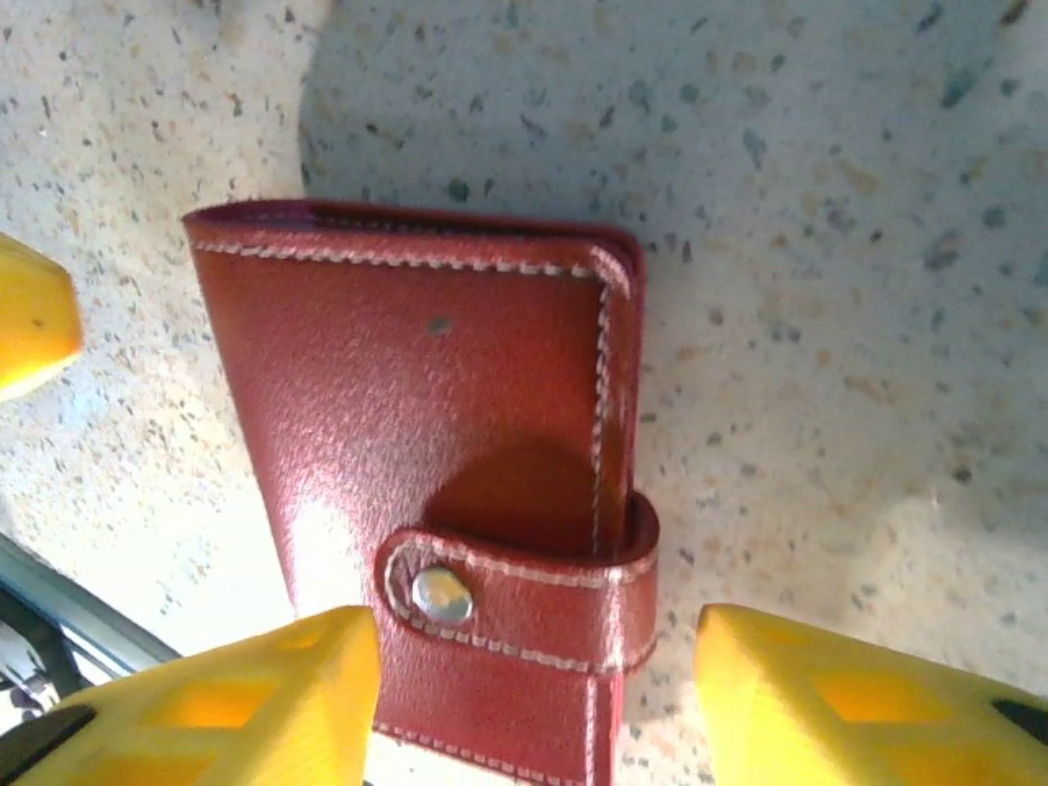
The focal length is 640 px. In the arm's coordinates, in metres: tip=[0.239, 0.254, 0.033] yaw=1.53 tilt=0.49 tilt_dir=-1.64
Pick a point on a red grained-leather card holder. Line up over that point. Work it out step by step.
Red grained-leather card holder: pixel (431, 367)
Where the gripper would land: (537, 635)
Error right in the image ≈ -0.017 m
Error up in the image ≈ 0.039 m
Image right, in the arm's axes = (cos(yaw), sin(yaw)) = (cos(1.53), sin(1.53)) = (0.041, 0.999)
Image up, in the arm's axes = (-sin(yaw), cos(yaw)) = (-0.999, 0.041)
Move = error right * image right + error up * image up = -0.017 * (0.041, 0.999) + 0.039 * (-0.999, 0.041) = (-0.040, -0.015) m
Target = tip + move = (0.239, 0.254) + (-0.040, -0.015) = (0.199, 0.239) m
Distance to move = sqrt((-0.040)^2 + (-0.015)^2) = 0.043 m
Lined up to begin with (within 0.02 m)? 0.043 >= 0.02, so no
